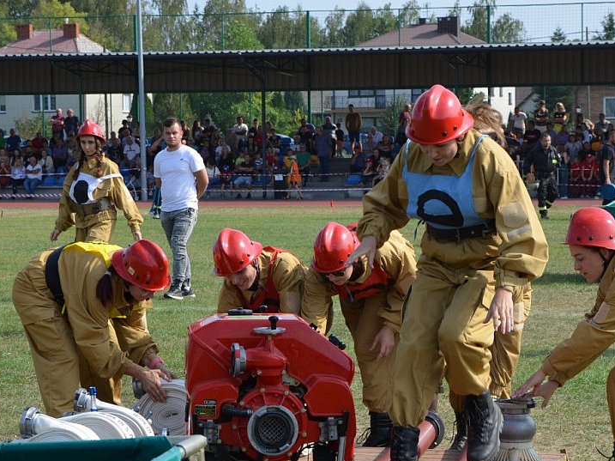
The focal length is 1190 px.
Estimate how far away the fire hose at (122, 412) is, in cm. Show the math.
Edges: (76, 394), (154, 432)
Physical size ~ 41.8 cm
Apparent size = sqrt((154 - 76)**2 + (432 - 394)**2) = 87 px
Depth = focal length * physical size / apparent size = 1190 * 41.8 / 87 = 571.7 cm
